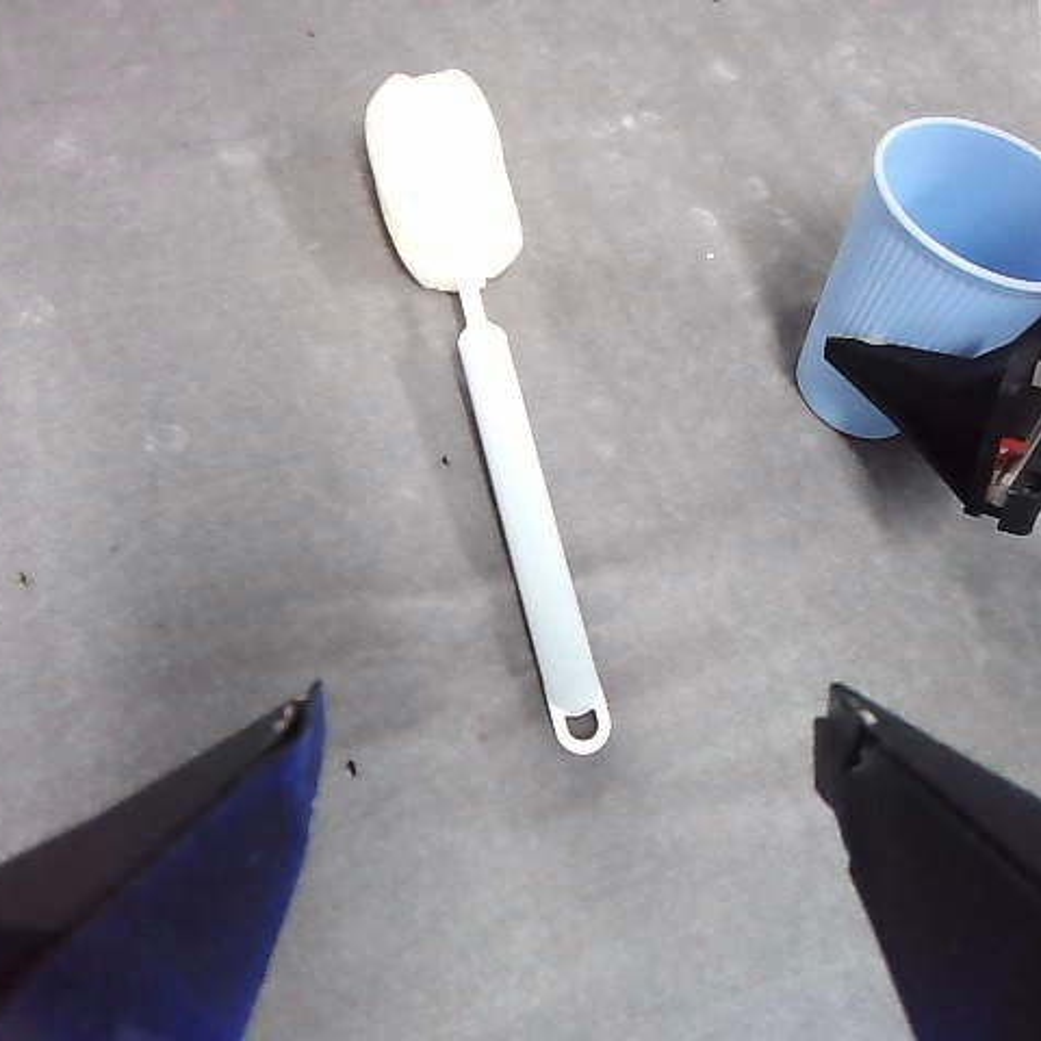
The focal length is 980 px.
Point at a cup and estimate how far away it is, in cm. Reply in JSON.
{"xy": [970, 237], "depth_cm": 37.5}
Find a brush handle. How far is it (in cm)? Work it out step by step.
Position in the image: (493, 380)
Endpoints: (473, 322), (589, 751)
Size in pixels = √((589 − 473)² + (751 − 322)²) = 444 px
Actual size ≈ 16.6 cm
Depth = focal length × actual size ÷ size in pixels = 980 × 16.6 ÷ 444 = 36.6 cm
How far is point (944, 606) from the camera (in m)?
0.39
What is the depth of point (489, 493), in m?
0.37
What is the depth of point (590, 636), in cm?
34.9
